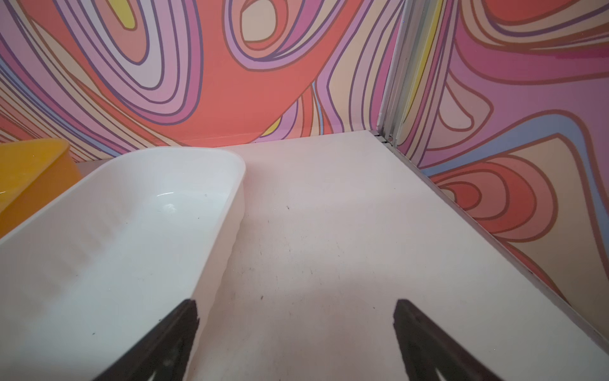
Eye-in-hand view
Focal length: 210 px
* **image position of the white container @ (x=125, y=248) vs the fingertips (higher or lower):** Higher
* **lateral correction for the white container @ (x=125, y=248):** Left
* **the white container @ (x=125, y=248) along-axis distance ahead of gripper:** 12.0 centimeters
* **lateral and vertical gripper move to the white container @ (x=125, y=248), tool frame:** 17.8 centimeters to the left, then 6.9 centimeters down
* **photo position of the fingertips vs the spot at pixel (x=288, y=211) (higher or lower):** Lower
